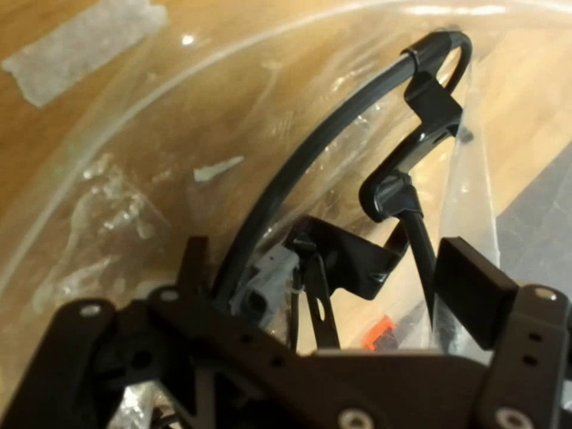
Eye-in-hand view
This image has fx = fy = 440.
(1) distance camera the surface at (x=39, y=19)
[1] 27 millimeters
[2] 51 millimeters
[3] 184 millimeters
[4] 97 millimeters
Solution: 4
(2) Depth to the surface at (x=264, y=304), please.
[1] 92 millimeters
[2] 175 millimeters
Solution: 2
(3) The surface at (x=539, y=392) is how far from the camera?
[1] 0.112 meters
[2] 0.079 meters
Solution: 2
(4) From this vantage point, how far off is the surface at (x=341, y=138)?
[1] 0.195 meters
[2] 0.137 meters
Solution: 1
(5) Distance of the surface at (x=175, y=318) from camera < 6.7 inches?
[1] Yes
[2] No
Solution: 1
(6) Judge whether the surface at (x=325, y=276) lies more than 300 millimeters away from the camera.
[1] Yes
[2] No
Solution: 2
